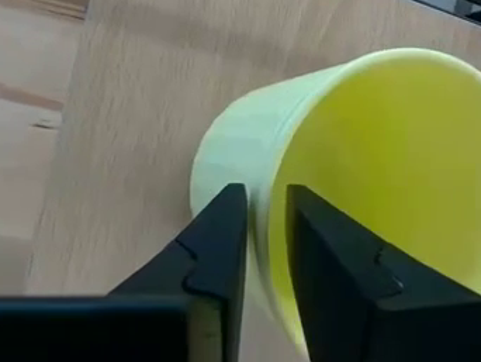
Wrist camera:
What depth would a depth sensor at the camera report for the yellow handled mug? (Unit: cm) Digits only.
15.2
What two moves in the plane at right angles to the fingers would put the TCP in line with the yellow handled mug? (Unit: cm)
right: 4.3, up: 0.3
